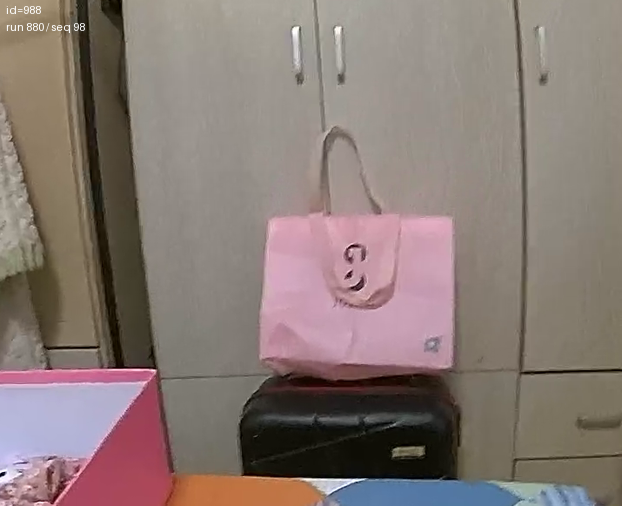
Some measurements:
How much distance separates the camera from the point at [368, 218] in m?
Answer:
1.103
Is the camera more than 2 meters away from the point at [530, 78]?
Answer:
no
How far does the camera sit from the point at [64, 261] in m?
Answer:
1.350
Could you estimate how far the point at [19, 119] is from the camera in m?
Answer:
1.302
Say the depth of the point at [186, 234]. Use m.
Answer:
1.196
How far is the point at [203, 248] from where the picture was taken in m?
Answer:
1.198
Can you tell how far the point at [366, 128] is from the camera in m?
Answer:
1.141
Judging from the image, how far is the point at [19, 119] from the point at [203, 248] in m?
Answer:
0.532
